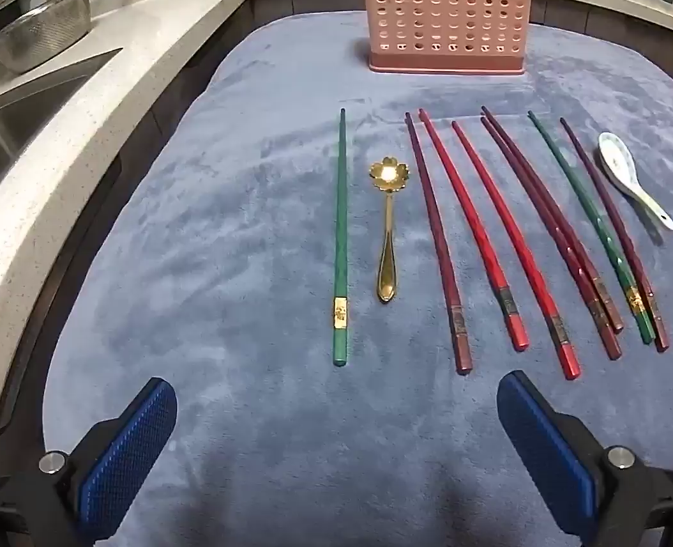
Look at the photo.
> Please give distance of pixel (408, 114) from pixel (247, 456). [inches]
11.9 inches
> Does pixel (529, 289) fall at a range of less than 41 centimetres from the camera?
Yes
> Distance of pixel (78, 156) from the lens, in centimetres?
28.5 centimetres
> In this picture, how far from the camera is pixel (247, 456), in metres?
0.182 metres
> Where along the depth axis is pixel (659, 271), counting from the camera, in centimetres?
21.3 centimetres
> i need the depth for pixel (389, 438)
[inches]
7.2 inches
